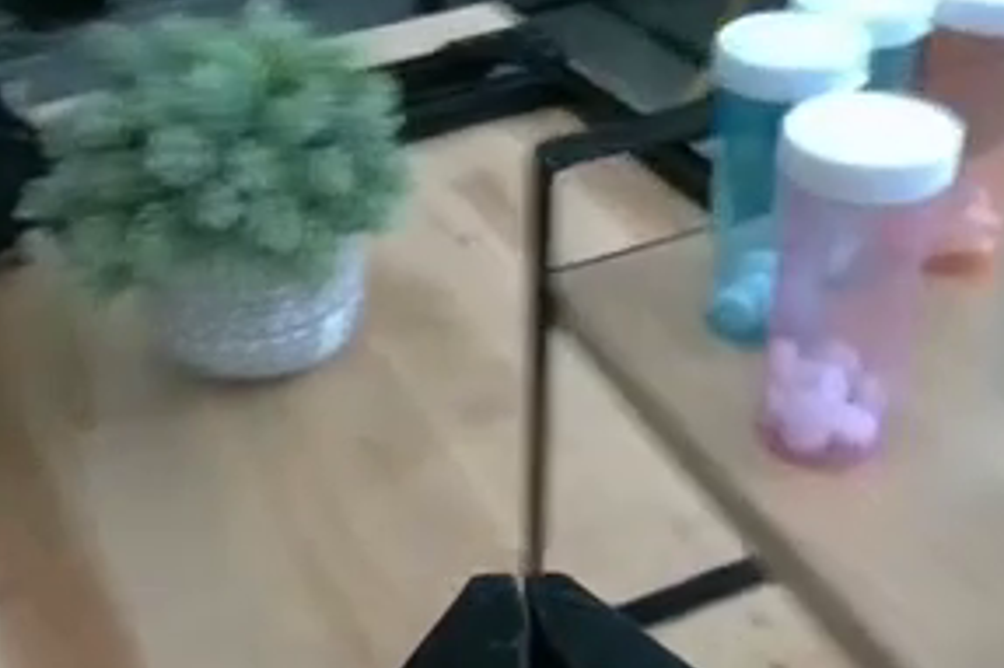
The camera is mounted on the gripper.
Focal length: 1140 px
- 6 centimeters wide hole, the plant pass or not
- no
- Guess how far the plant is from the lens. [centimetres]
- The plant sits about 40.6 centimeters away.
